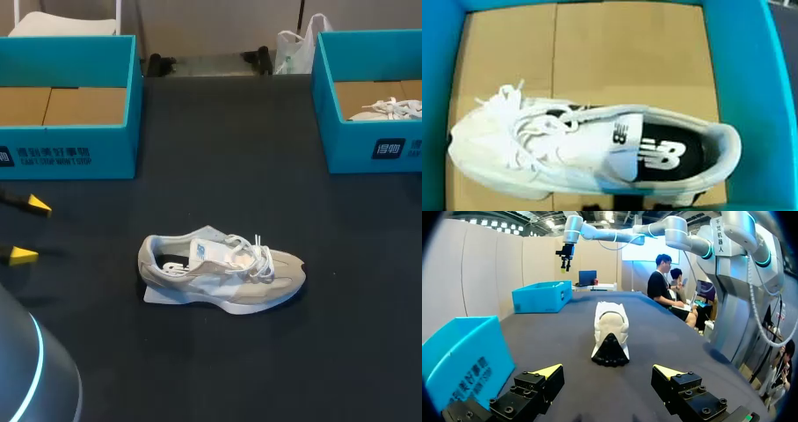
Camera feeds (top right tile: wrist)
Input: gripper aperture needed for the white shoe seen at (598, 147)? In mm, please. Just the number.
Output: 73
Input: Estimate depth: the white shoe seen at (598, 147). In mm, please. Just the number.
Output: 212
